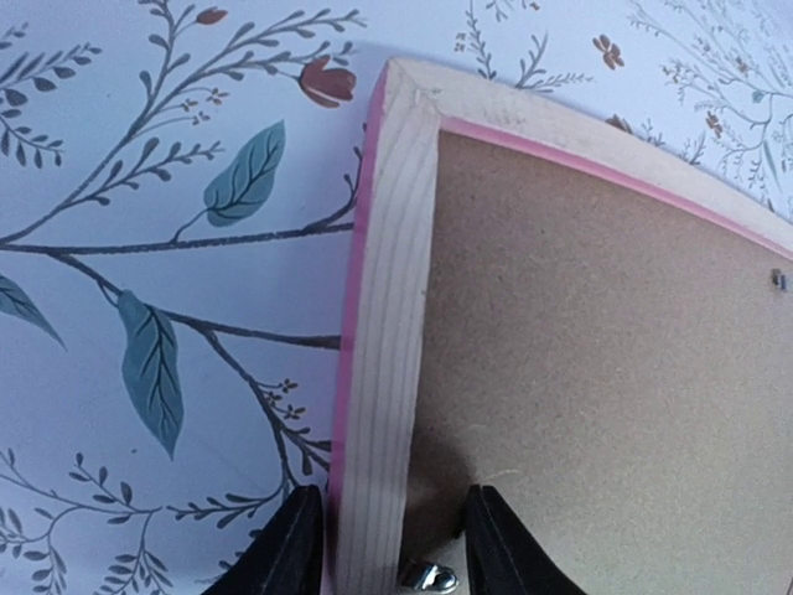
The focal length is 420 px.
[INFO] hand-frame displacement to the small metal clip at (425,577): right 0.3 inches, down 0.9 inches and back 0.3 inches
